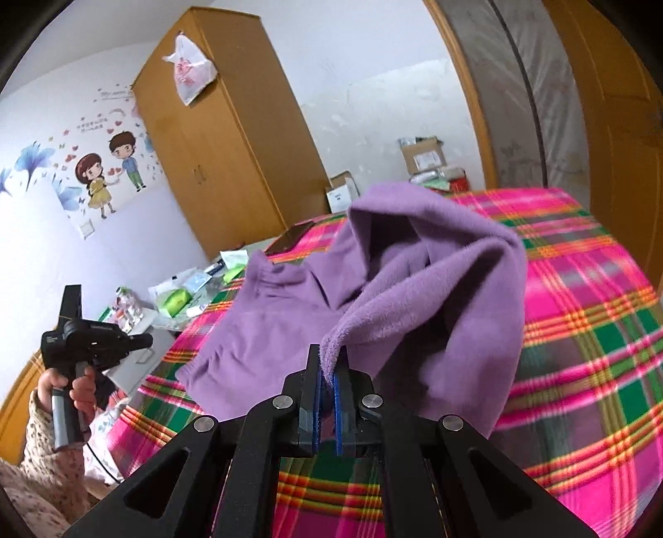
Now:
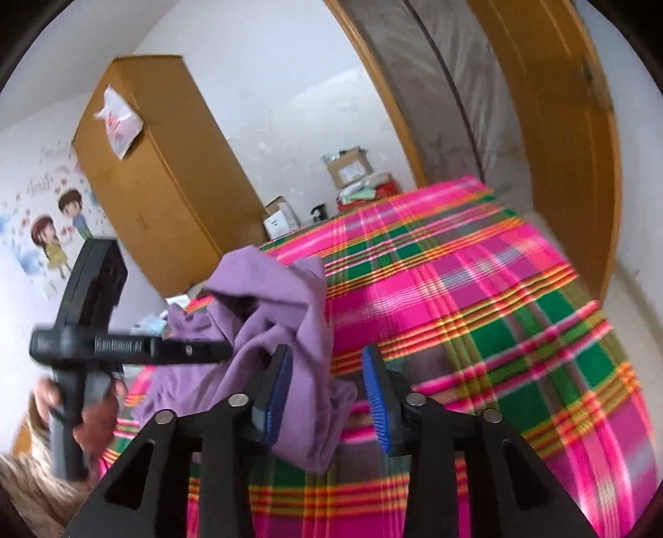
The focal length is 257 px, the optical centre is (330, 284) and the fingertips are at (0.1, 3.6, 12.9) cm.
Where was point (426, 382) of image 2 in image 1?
[566, 368]
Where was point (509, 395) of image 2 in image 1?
[625, 387]
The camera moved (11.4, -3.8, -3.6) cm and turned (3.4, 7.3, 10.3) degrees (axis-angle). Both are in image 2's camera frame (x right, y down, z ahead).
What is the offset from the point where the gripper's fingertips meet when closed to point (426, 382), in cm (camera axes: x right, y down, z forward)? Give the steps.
Same point in image 1: (566, 368)
Lens distortion: too large to triangulate
Depth ≈ 19.9 cm
Right of the camera ≈ 8.3 cm
Down from the camera ≈ 8.5 cm
From the fingertips = (right, down, depth) - fingertips = (8.3, 8.5, 19.9) - (0.1, 3.6, 12.9) = (8.2, 4.9, 7.0) cm
Would closing now pinch that exact spot? no
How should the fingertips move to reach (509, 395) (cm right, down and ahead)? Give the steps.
Same point in image 1: (625, 387)
Lens distortion: too large to triangulate
Depth ≈ 14.9 cm
Right of the camera ≈ 13.9 cm
Down from the camera ≈ 8.6 cm
From the fingertips = (right, down, depth) - fingertips = (13.9, 8.6, 14.9) - (0.1, 3.6, 12.9) = (13.8, 5.0, 2.0) cm
Would closing now pinch that exact spot? no
